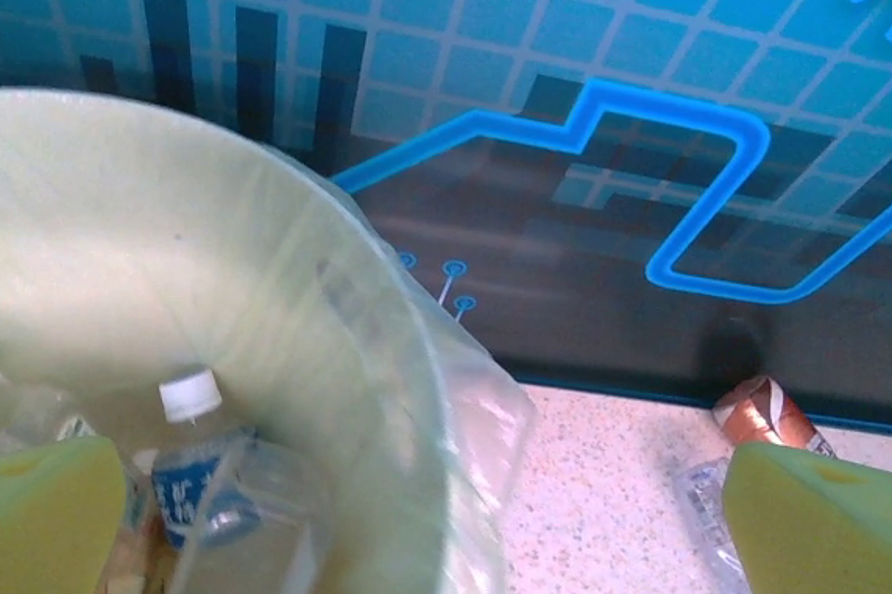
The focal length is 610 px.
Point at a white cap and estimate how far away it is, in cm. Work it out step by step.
Pixel: (189, 396)
Edges: (164, 405), (217, 387)
Apparent size = sqrt((217 - 164)**2 + (405 - 387)**2) = 56 px
Real size ~ 2.9 cm
Distance = focal length * real size / apparent size = 610 * 2.9 / 56 = 31.6 cm
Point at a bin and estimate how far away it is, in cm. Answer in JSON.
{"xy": [113, 242], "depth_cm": 27.4}
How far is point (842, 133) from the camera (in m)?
0.330
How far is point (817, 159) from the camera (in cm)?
34.5
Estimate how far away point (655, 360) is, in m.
0.523
